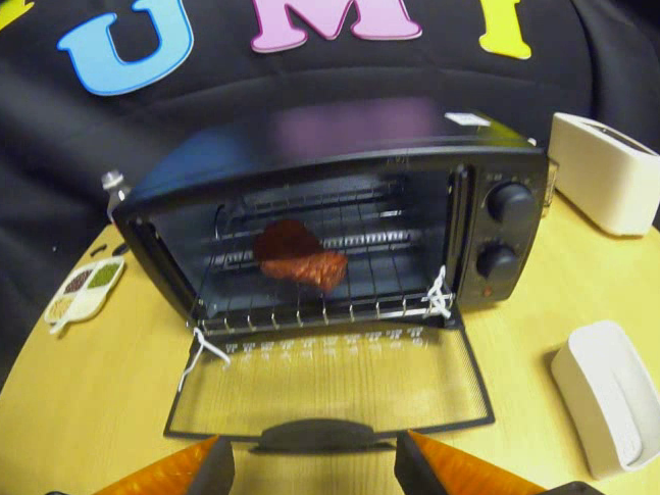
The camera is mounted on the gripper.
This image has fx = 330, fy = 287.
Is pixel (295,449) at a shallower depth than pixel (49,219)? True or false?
True
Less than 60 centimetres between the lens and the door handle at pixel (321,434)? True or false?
True
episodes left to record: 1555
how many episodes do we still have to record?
There are 1555 episodes left to record.
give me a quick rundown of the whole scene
A black toaster oven sits open on a light wood-look table, with a reddish-brown food-like item on its rack. White containers are on the right and a small sectioned dish is on the left. Behind it is a dark cloth with colourful letters, and two orange and black gripper fingers show at the bottom.
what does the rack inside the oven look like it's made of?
Metal wire
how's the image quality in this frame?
It's a bit soft and grainy, but the main objects are still easy to make out.
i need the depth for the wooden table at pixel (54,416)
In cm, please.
About 26.6 centimetres from the camera.
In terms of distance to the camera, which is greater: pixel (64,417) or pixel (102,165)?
Pixel (102,165).
